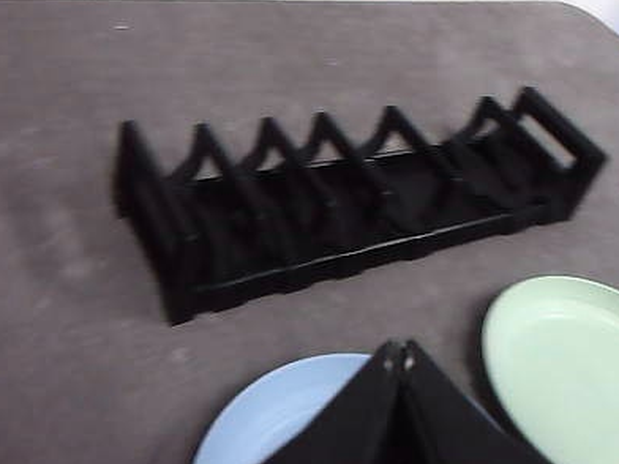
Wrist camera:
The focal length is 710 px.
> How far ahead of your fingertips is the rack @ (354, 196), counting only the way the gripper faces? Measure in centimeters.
41.5 centimeters
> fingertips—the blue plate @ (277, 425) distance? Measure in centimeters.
31.8 centimeters
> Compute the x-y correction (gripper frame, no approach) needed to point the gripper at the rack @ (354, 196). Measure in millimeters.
left 35 millimeters / down 106 millimeters
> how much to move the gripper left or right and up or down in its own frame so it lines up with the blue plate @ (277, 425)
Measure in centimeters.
left 7.2 centimeters / down 19.2 centimeters
